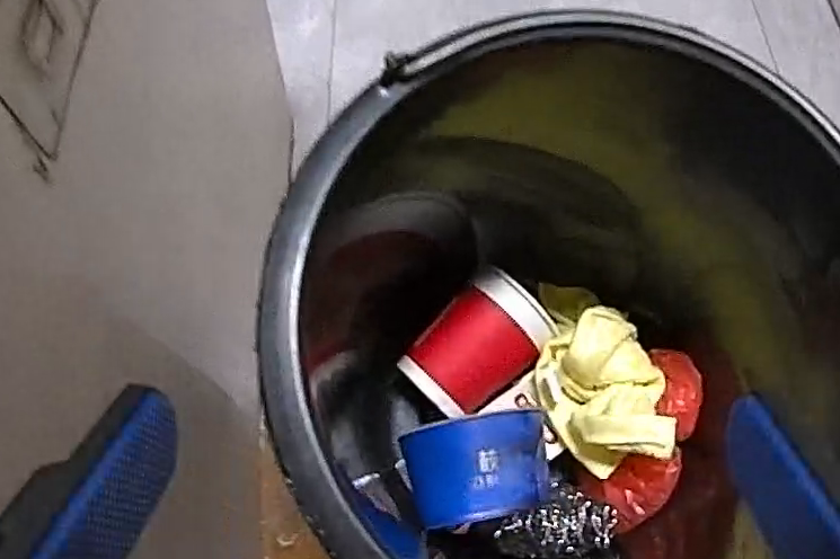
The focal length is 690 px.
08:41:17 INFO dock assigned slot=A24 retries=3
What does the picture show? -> A view down into a dark round bin holding paper cups, a crumpled yellow cloth and some red plastic, with blue gripper fingers at the edges.
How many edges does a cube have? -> A cube has twelve edges.
Grasp planning: width of the red cup at (475,345)? -> Close to 0.061 m.
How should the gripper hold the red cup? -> Grip its sides gently so the thin wall doesn't get crushed.
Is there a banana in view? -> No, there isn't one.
What is the length of the red cup at (475,345) at its widest or tallest, whichever is longer? -> I make the red cup at (475,345) about 0.087 m.
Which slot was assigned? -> Slot A24
